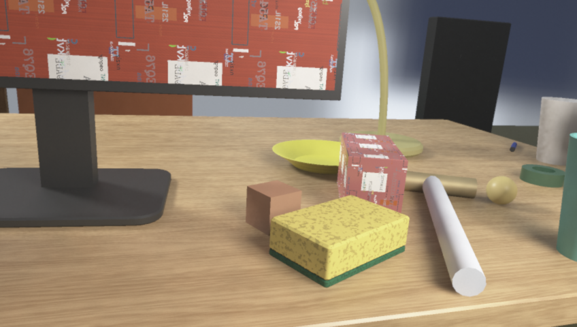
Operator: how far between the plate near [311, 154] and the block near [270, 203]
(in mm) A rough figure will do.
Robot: 324 millimetres
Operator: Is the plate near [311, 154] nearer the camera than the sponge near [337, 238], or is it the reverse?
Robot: the sponge
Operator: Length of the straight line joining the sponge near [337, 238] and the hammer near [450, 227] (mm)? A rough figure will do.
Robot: 131 millimetres
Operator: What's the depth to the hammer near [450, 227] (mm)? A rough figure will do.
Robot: 414 millimetres
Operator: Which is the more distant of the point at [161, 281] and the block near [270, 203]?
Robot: the block near [270, 203]
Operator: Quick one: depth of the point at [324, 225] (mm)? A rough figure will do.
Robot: 374 millimetres
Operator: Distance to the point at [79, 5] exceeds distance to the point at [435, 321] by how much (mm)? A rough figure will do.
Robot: 118 millimetres
